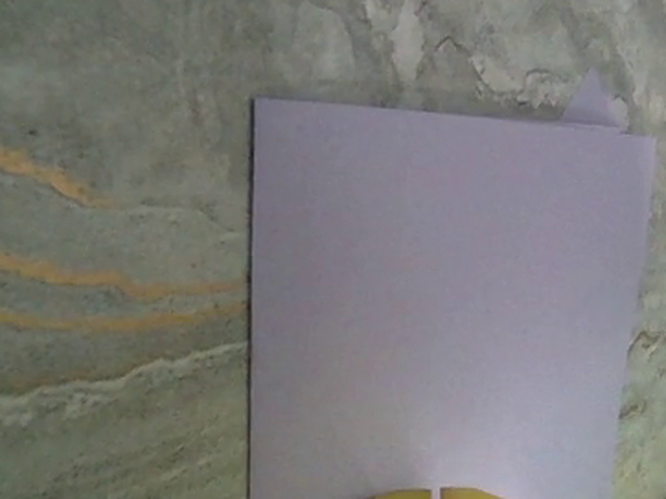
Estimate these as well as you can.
Q: which one is more distant the point at [595, 297] or the point at [460, 389]
A: I'd go with the point at [595, 297].
Q: which one is more distant the point at [585, 321] or the point at [440, 181]
A: I'd go with the point at [585, 321].
Q: which one is more distant the point at [530, 243] or the point at [337, 115]
A: I'd go with the point at [530, 243].
Q: need distance the point at [337, 115] to the point at [460, 389]
Use metres.
A: 0.046 m or so.
